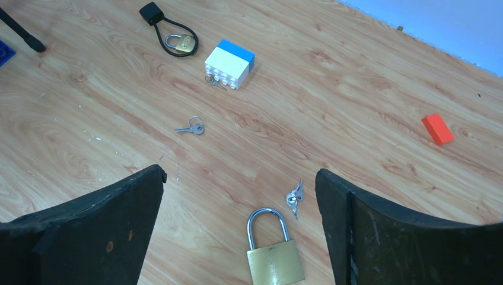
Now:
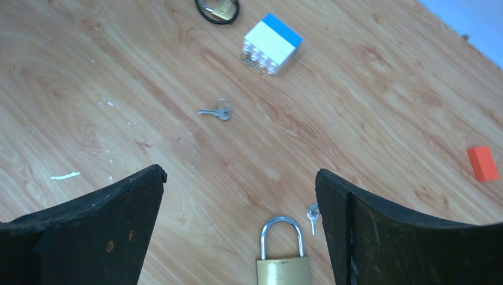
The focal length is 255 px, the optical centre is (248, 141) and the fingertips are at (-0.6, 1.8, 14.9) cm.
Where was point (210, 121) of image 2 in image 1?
[186, 137]
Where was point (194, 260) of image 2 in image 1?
[190, 262]
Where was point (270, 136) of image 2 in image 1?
[241, 140]
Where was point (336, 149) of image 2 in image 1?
[303, 141]
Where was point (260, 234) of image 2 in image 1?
[246, 227]
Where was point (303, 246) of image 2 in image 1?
[287, 231]
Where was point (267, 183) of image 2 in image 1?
[245, 181]
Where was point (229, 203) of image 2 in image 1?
[214, 205]
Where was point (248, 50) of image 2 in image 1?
[210, 72]
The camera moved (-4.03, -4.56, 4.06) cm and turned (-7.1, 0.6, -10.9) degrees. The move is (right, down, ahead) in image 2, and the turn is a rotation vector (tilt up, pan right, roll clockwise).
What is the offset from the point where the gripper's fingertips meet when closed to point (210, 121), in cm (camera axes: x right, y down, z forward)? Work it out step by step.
Match in image 1: (186, 137)
Lens distortion: small
Without the rotation = (186, 137) rotated by (7.1, -0.6, 10.9) degrees = (187, 93)
Parallax in y = 93 - 121 = -28 px
Pixels from centre = 93 - 141 = -48 px
Depth = (focal length * move down - pixels from centre * move ahead) / parallax = (255 * (-4.56) - (-48) * 4.06) / (-28) = (-1162.8 - (-194.88)) / (-28) = -967.92 / (-28) = 34.6 cm
Right of the camera = (x - centre x) * depth / focal length = (210 - 248) * 34.6 / 255 = -5.2 cm
Down from the camera = (y - centre y) * depth / focal length = (121 - 141) * 34.6 / 255 = -2.7 cm
From the fingertips = (right, down, depth) - fingertips = (-5.2, -2.7, 34.6) - (-0.6, 1.8, 14.9) = (-4.6, -4.5, 19.7) cm
Between the fingers? no
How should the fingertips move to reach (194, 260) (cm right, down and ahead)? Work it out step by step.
Match in image 1: (190, 262)
Lens distortion: small
Without the rotation = (190, 262) rotated by (7.1, -0.6, 10.9) degrees = (172, 213)
Parallax in y = 213 - 260 = -47 px
Pixels from centre = 213 - 141 = 72 px
Depth = (focal length * move down - pixels from centre * move ahead) / parallax = (255 * (-4.56) - 72 * 4.06) / (-47) = (-1162.8 - 292.32) / (-47) = -1455.12 / (-47) = 31.0 cm
Right of the camera: about -6.6 cm
Down from the camera: about 14.6 cm
From the fingertips = (right, down, depth) - fingertips = (-6.6, 14.6, 31.0) - (-0.6, 1.8, 14.9) = (-6.0, 12.8, 16.1) cm
Between the fingers? no
